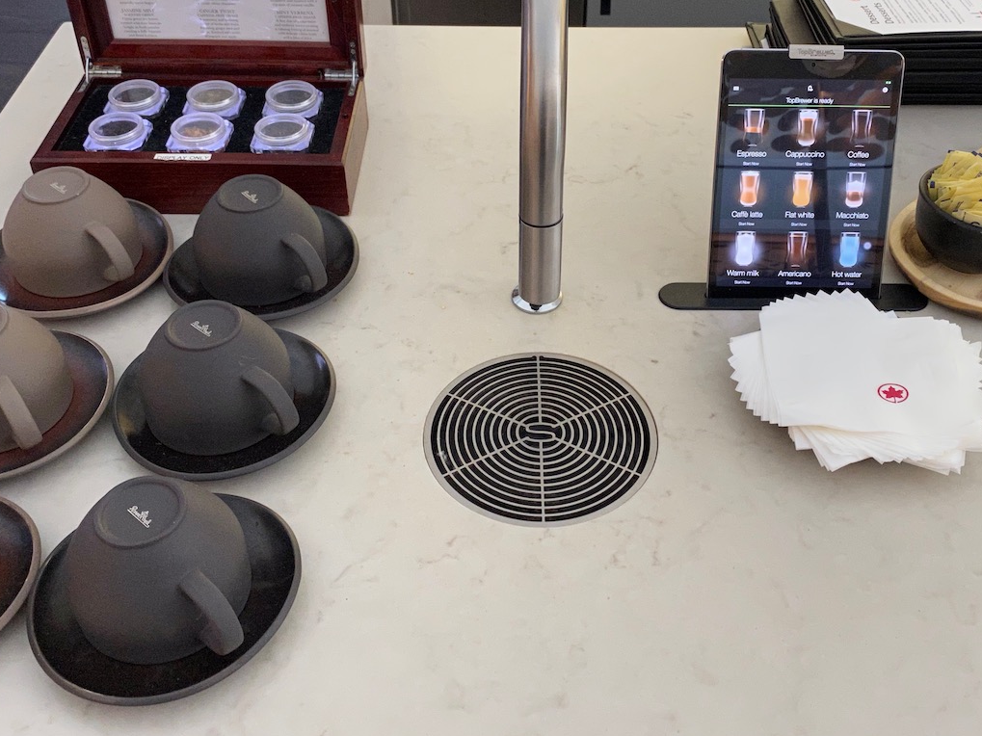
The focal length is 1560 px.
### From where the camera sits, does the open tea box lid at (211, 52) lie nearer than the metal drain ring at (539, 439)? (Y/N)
N

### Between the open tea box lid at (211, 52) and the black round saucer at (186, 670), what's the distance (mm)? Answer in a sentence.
Between the open tea box lid at (211, 52) and the black round saucer at (186, 670), the distance is 557 millimetres.

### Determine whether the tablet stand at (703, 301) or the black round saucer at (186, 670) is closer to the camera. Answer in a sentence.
Between the tablet stand at (703, 301) and the black round saucer at (186, 670), the one more in the foreground is the black round saucer.

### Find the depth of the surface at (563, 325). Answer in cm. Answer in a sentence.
The distance between the lens and the surface at (563, 325) is 109.3 centimetres.

